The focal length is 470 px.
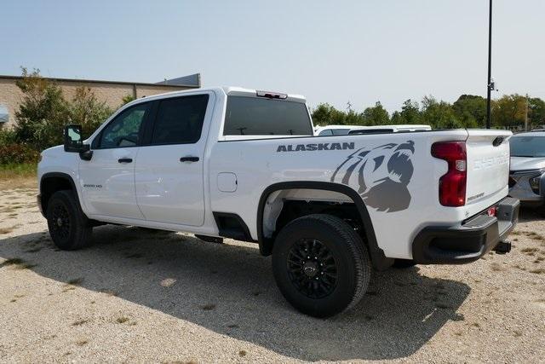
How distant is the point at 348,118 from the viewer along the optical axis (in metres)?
25.0

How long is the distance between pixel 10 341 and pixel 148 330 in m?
1.04

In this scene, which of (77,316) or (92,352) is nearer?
(92,352)

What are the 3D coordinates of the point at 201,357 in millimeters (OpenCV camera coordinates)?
(-496, 1224, 3254)

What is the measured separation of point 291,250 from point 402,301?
1.22 metres

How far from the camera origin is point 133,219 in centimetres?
544

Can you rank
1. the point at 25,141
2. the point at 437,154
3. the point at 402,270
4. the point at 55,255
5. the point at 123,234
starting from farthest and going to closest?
the point at 25,141 > the point at 123,234 > the point at 55,255 > the point at 402,270 > the point at 437,154

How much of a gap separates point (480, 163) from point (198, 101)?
277 cm

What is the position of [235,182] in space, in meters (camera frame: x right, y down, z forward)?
(-0.34, 0.00, 4.26)

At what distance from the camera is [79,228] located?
608cm

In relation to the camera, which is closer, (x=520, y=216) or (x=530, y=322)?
(x=530, y=322)

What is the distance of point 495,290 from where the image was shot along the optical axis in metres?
4.50

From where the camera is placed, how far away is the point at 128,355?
10.8 feet

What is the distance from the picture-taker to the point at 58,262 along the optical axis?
18.9 feet

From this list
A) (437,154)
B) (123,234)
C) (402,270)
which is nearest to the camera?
(437,154)

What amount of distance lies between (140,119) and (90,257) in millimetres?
1981

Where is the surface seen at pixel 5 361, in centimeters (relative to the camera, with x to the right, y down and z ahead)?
(-188, 126, 329)

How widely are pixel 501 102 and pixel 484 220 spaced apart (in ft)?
209

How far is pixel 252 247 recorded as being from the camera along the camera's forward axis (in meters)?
6.38

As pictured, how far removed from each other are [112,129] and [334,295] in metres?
3.47

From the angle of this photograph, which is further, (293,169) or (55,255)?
(55,255)

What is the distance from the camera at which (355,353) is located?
10.8ft

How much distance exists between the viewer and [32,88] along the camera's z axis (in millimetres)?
24234
